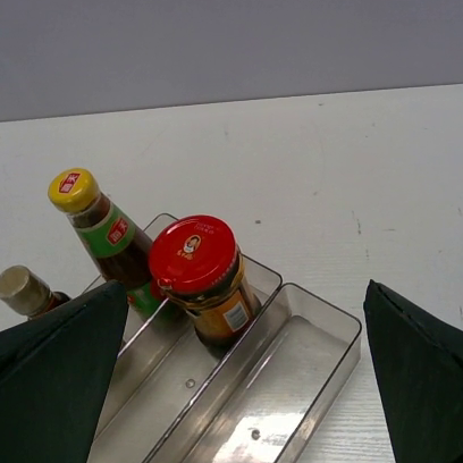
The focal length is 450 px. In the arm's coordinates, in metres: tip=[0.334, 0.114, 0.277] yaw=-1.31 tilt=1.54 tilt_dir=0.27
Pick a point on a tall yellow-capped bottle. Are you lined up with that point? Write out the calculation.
Tall yellow-capped bottle: pixel (104, 237)
Where the gripper would land if lowered straight down: (317, 460)
Error right in the image ~ -0.136 m
Error up in the image ~ 0.126 m
Image right, in the arm's axes = (cos(yaw), sin(yaw)) = (cos(-1.31), sin(-1.31)) = (0.258, -0.966)
Image up, in the arm's axes = (-sin(yaw), cos(yaw)) = (0.966, 0.258)
Move = error right * image right + error up * image up = -0.136 * (0.258, -0.966) + 0.126 * (0.966, 0.258) = (0.087, 0.164) m
Target = tip + move = (0.334, 0.114) + (0.087, 0.164) = (0.421, 0.278) m
Length of the move = sqrt(0.087**2 + 0.164**2) = 0.186 m
Lined up (within 0.02 m)? 0.186 >= 0.02, so no
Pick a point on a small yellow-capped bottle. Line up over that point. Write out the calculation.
Small yellow-capped bottle: pixel (23, 291)
Where the gripper would land if lowered straight down: (317, 460)
Error right in the image ~ -0.186 m
Error up in the image ~ 0.084 m
Image right, in the arm's axes = (cos(yaw), sin(yaw)) = (cos(-1.31), sin(-1.31)) = (0.258, -0.966)
Image up, in the arm's axes = (-sin(yaw), cos(yaw)) = (0.966, 0.258)
Move = error right * image right + error up * image up = -0.186 * (0.258, -0.966) + 0.084 * (0.966, 0.258) = (0.033, 0.201) m
Target = tip + move = (0.334, 0.114) + (0.033, 0.201) = (0.367, 0.315) m
Length of the move = sqrt(0.033**2 + 0.201**2) = 0.204 m
Lined up before the move (within 0.02 m)? 0.204 >= 0.02, so no
